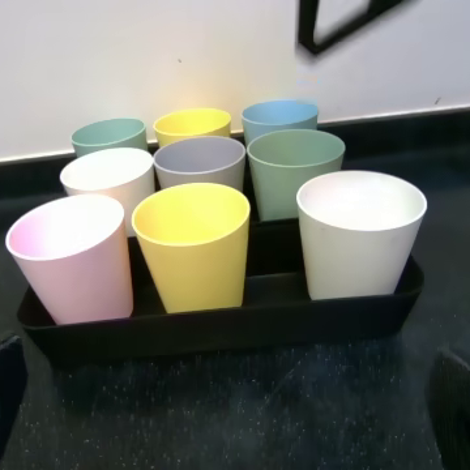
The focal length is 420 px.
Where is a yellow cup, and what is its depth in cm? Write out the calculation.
Pixel: (191, 223)
Opposite edges: (188, 185), (200, 309)
Apparent span = √((200 - 188)² + (309 - 185)²) = 125 px
True span ≈ 8.8 cm
Depth = focal length × true span / apparent span = 420 × 8.8 / 125 = 29.6 cm
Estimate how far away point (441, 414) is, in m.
0.090
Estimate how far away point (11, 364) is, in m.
0.093
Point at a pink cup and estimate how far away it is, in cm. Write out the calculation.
Pixel: (65, 236)
Opposite edges: (61, 198), (75, 321)
Apparent span = √((75 - 61)² + (321 - 198)²) = 124 px
True span ≈ 8.5 cm
Depth = focal length × true span / apparent span = 420 × 8.5 / 124 = 28.8 cm
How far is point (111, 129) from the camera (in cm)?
42.7
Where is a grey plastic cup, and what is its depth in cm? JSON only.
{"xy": [203, 158], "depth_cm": 37.8}
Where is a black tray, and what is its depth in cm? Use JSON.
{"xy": [278, 319], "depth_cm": 27.1}
